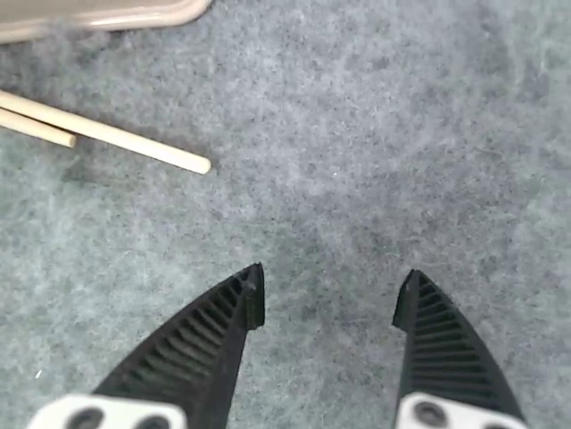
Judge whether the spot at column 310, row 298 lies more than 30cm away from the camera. no
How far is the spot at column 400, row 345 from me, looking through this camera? ~14cm
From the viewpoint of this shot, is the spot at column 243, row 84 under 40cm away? yes
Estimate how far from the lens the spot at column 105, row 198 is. ~14cm
